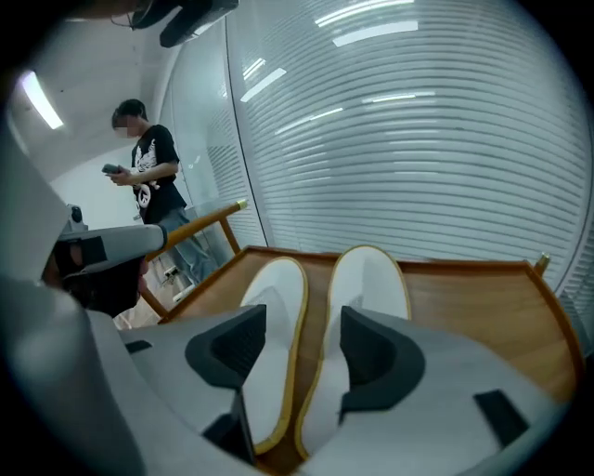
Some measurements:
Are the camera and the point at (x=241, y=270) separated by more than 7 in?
yes
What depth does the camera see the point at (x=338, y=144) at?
12.3 in
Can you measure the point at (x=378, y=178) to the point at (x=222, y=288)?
17.0 in
